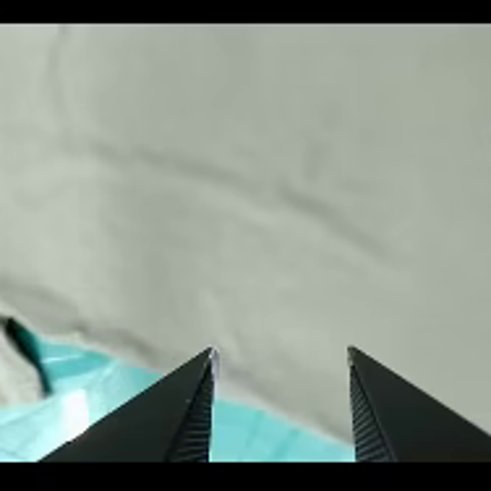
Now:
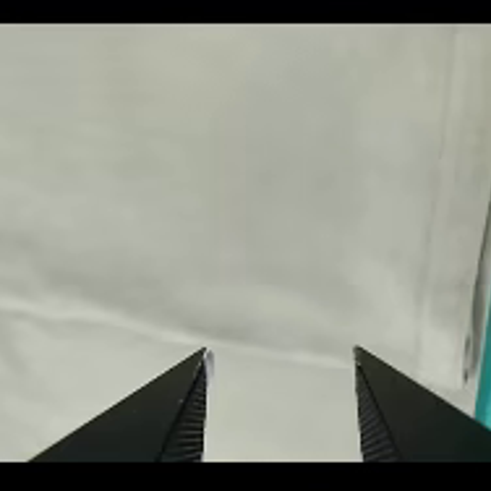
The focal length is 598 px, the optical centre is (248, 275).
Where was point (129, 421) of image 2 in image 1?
on the gripper
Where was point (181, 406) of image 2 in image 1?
on the gripper
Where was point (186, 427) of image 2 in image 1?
on the gripper
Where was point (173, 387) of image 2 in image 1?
on the gripper
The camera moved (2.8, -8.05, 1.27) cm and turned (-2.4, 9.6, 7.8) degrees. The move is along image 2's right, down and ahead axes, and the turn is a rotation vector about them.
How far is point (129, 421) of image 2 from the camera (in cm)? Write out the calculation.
Match in image 1: it moves with the camera, so can't triangulate
Estimated depth ~ 11.7 cm
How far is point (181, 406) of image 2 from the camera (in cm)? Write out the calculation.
Match in image 1: it moves with the camera, so can't triangulate
Estimated depth ~ 12.9 cm
